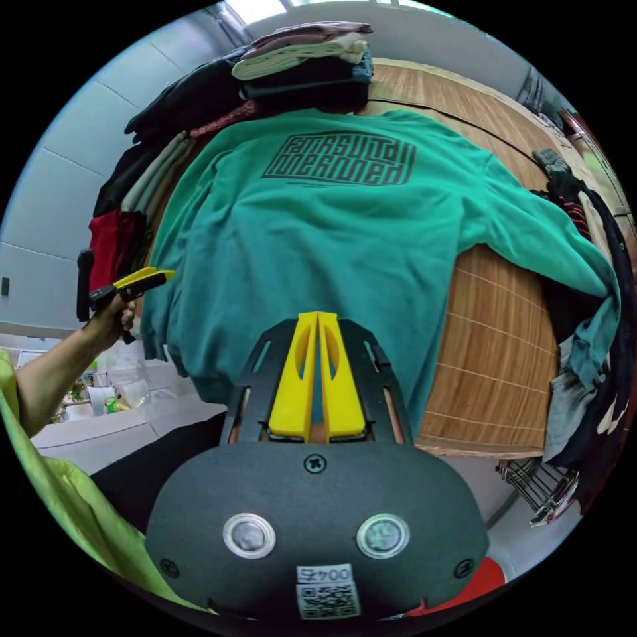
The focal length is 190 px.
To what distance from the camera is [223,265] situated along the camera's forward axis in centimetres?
27.1

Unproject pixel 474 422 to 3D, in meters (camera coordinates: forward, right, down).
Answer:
(0.180, 0.211, 0.136)

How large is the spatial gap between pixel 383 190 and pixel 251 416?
305 millimetres

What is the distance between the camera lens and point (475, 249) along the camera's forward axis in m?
0.20

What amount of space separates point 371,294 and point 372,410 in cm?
17.4

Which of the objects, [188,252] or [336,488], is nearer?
[336,488]

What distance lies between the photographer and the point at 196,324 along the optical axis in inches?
10.44

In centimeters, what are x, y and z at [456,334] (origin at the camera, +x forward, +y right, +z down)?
(19.8, 17.1, 1.4)

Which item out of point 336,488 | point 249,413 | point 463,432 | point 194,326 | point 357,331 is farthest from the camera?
point 194,326

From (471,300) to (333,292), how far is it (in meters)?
0.18

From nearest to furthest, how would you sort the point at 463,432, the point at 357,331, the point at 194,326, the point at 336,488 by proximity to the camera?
the point at 336,488 < the point at 357,331 < the point at 463,432 < the point at 194,326

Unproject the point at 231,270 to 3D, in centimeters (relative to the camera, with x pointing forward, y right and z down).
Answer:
(26.7, -14.2, -8.3)

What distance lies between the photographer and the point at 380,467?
0.139ft

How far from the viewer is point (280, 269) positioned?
250 millimetres

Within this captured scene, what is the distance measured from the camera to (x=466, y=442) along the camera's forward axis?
7.07 inches

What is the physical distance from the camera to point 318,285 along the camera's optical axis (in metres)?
0.24

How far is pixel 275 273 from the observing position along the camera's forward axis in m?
0.25

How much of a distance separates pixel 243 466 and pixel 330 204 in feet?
0.97

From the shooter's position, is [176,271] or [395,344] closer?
[395,344]

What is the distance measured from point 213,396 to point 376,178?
44.0 cm

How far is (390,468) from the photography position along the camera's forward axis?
42mm

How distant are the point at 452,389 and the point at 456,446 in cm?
9.1
